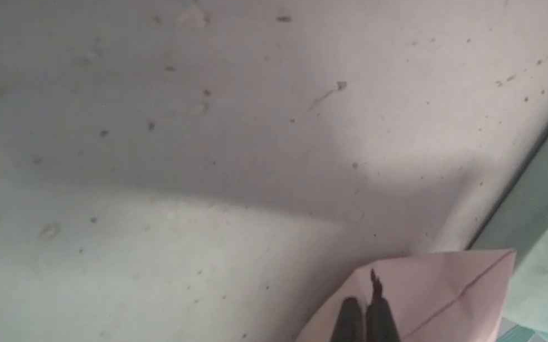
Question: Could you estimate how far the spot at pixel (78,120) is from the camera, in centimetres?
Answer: 7.1 centimetres.

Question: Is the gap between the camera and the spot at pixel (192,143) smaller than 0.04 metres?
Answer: no

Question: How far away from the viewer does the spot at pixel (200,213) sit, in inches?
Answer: Roughly 3.6 inches from the viewpoint.

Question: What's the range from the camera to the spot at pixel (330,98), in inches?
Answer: 3.2 inches.

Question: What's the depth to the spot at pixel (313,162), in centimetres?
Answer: Looks like 9.2 centimetres.

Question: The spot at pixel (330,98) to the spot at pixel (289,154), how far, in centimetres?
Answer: Around 1.5 centimetres, point to point.

